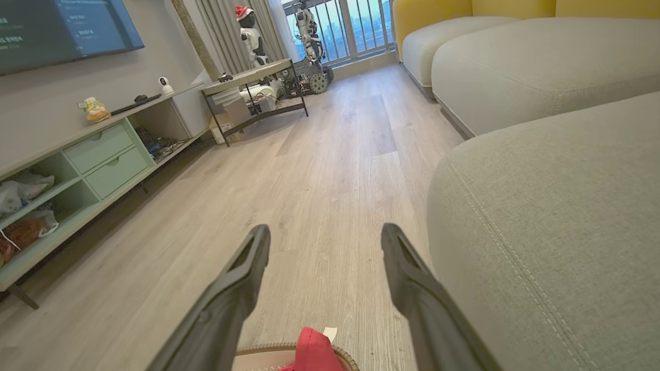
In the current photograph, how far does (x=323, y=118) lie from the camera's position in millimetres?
2251

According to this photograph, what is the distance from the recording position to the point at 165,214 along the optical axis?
151.4cm

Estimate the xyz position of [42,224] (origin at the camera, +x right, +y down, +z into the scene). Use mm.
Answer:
(-1360, 182, 1274)

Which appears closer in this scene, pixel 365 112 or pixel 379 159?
pixel 379 159

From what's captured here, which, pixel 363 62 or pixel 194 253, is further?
pixel 363 62

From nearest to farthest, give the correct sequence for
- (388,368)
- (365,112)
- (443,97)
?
(388,368) < (443,97) < (365,112)

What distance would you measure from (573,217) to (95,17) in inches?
111.58

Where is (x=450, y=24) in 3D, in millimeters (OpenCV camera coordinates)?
(844, -1129, 2003)

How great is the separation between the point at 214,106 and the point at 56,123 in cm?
97.1

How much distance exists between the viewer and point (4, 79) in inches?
56.15

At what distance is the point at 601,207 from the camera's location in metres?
0.28

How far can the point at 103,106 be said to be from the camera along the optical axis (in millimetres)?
1933

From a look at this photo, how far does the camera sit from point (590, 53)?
68.8 centimetres

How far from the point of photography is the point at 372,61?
349.2 cm

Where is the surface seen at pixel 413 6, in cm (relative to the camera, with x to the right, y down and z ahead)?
(73.3, -156.3, 249.5)

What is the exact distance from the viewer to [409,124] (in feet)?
5.30

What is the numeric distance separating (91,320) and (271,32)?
3324 mm

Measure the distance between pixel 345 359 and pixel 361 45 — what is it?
3866mm

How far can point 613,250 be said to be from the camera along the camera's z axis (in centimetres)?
23.9

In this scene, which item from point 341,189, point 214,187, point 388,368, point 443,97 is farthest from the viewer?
point 214,187

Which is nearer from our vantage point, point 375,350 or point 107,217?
point 375,350

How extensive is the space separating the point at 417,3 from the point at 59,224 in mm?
2962

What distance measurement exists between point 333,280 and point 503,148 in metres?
0.54
